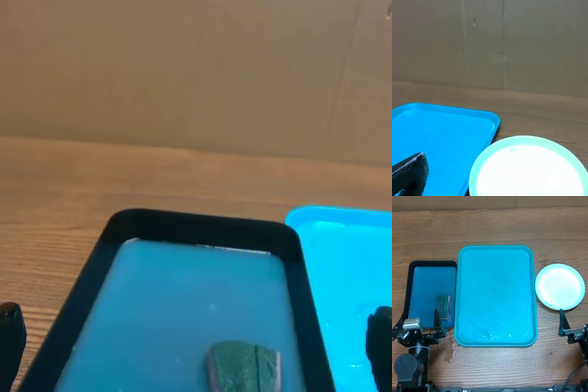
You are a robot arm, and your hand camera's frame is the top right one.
Question: In 3D, how far are the fingertips from the tray at <421, 130> in cm?
Answer: Roughly 38.9cm.

